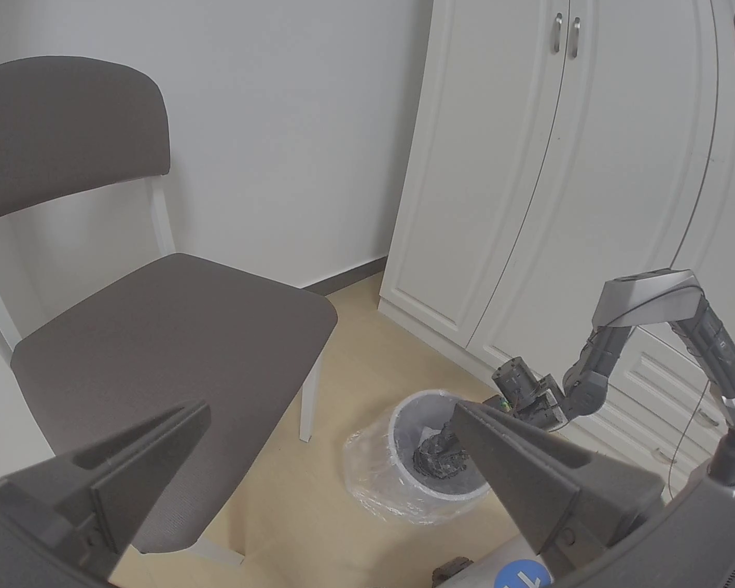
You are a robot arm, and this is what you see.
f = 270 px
1. Give me the depth of the point at column 131, row 273. Use millimeters. Digits only.
359
2. Give me the depth of the point at column 273, row 151. Use millimeters. Digits only.
658
3. Give me the depth of the point at column 122, row 392. Use millimeters. Digits only.
202
4. Give me the depth of the point at column 308, row 138. Use millimeters. Digits only.
718
5. Give me the depth of the point at column 276, row 78. Use millimeters. Digits only.
542
6. Give me the depth of the point at column 517, row 320. Use millimeters. Digits only.
771
7. distance camera the point at column 358, row 367
Use millimeters. Digits only.
889
